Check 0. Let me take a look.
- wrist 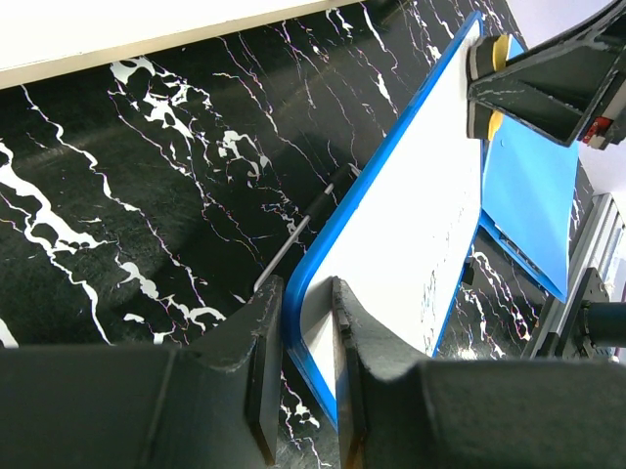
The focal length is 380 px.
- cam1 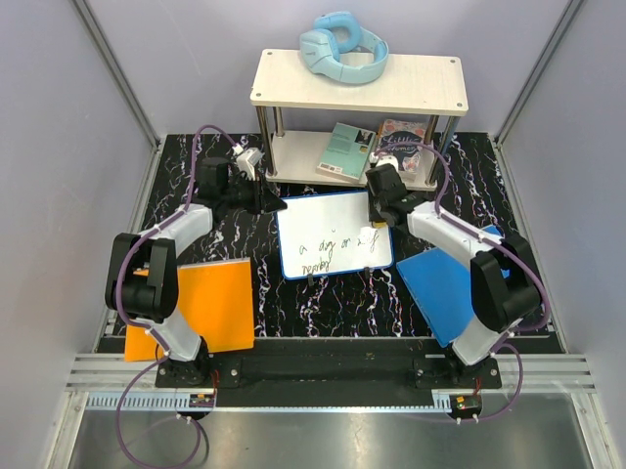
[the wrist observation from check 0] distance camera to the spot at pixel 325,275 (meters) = 0.139
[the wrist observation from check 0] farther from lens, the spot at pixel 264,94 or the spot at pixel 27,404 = spot at pixel 264,94
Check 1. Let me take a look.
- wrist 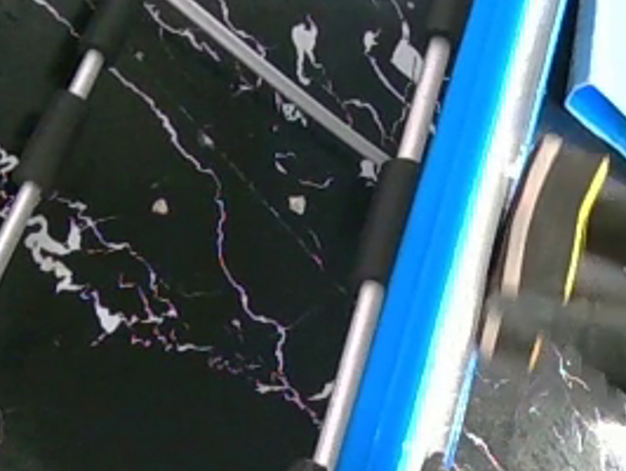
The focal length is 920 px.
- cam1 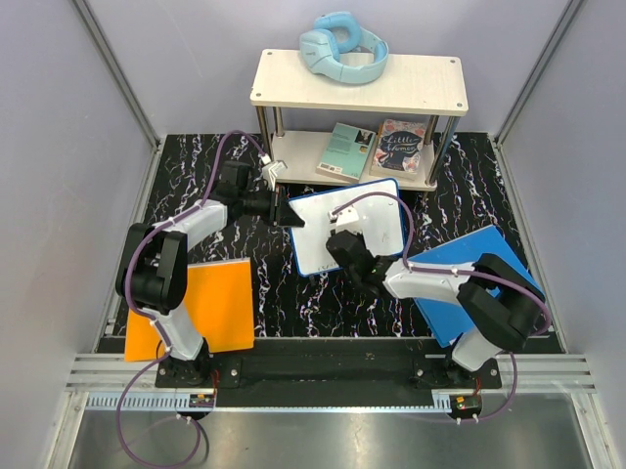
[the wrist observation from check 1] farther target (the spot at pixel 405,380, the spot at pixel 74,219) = spot at pixel 74,219
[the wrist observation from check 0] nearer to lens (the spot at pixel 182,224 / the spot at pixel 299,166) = spot at pixel 182,224
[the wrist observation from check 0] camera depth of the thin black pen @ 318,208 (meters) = 0.320
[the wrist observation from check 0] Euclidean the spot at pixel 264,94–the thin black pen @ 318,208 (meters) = 0.102
